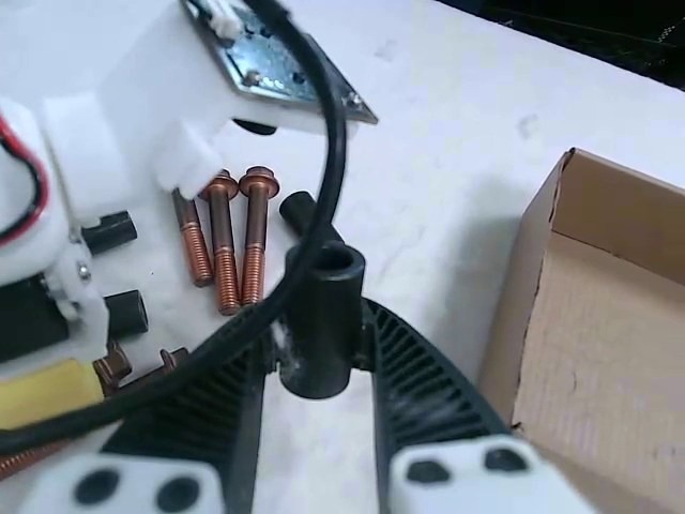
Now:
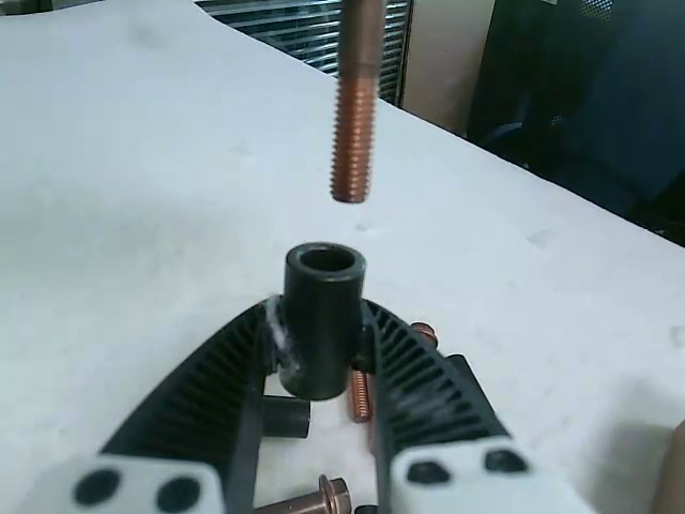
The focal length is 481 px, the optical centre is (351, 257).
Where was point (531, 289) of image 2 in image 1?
[381, 108]
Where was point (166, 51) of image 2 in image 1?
out of view
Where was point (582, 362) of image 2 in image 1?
[435, 171]
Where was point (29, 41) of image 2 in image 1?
out of view
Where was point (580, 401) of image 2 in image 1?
[434, 209]
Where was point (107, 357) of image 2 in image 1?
out of view
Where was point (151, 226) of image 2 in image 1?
out of view
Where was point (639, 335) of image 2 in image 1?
[489, 134]
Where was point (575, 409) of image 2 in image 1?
[429, 218]
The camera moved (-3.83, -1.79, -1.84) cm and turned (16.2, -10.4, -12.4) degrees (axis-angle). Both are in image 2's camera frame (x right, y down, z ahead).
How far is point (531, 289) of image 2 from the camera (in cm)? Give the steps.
Match in image 1: (381, 108)
Lens distortion: small
Without the rotation = (381, 108) rotated by (-16.2, 10.4, 12.4) degrees = (484, 265)
Shift in x = 484 - 531 = -47 px
Pixels from centre = 484 - 351 = 133 px
Depth = (focal length * move right - pixels from centre * move ahead) / shift = (481 * (-3.83) - 133 * (-1.84)) / (-47) = (-1842.23 - (-244.72)) / (-47) = -1597.51 / (-47) = 34.0 cm
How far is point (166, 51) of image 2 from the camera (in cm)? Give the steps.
Match in image 1: out of view, so can't triangulate
Depth: about 57.2 cm
